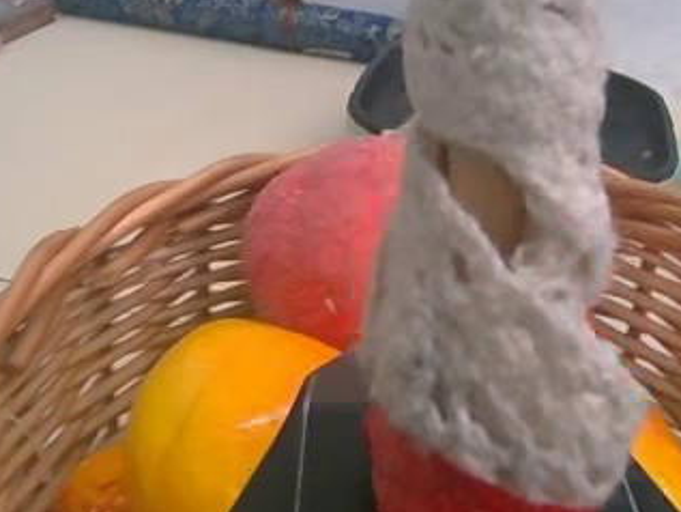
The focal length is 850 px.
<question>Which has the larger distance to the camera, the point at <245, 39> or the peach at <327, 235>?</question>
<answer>point at <245, 39></answer>
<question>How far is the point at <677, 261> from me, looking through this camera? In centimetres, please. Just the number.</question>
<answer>23.5</answer>
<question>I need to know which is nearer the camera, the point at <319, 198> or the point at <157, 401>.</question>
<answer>point at <157, 401></answer>
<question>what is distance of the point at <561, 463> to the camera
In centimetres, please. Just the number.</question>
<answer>5.4</answer>
